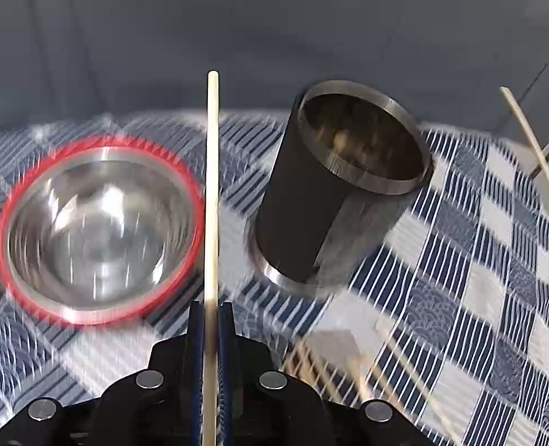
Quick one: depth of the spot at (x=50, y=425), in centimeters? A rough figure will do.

5 cm

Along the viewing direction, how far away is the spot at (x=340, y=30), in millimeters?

349 mm

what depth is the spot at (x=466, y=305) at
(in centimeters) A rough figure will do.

36 cm

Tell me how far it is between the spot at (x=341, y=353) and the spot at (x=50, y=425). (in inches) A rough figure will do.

11 in

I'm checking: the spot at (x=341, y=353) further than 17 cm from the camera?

Yes

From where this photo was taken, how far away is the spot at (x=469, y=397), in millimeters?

300 mm

